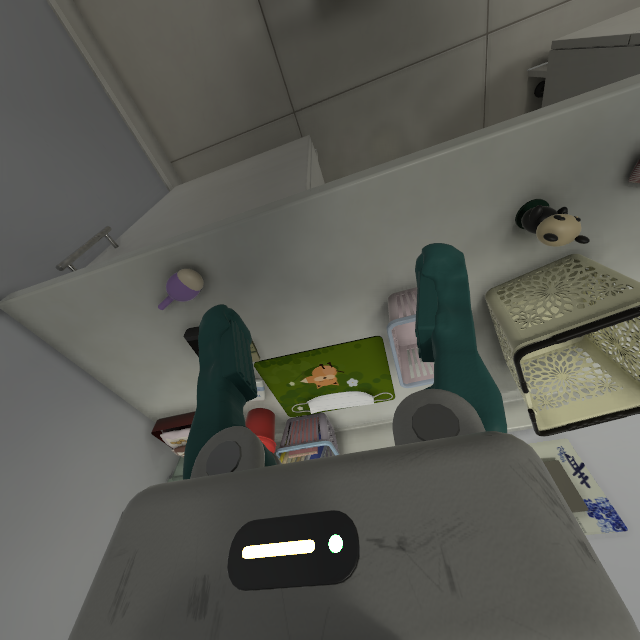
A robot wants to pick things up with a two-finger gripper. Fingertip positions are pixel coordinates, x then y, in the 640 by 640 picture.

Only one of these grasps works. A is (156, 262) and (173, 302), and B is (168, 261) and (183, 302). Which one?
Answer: B

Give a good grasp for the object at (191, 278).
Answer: [[164, 269], [207, 291]]

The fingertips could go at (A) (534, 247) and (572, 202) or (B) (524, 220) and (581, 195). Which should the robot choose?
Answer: A

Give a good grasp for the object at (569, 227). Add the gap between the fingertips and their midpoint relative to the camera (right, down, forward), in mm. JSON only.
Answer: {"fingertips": [[538, 206], [565, 248]], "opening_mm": 81, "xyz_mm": [282, -111, 355]}

